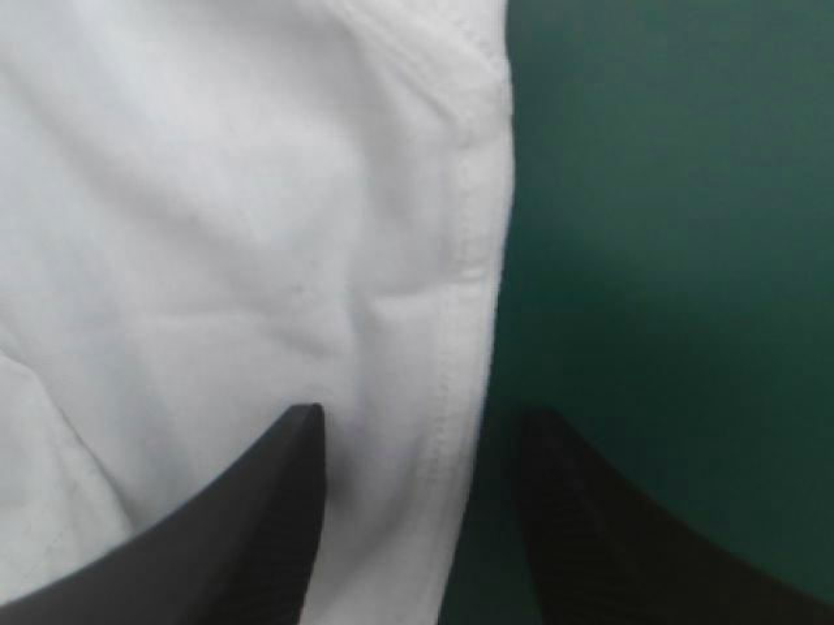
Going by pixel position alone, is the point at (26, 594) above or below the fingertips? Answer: below
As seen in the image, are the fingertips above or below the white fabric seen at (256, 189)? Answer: below
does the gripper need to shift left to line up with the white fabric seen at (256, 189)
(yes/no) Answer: yes
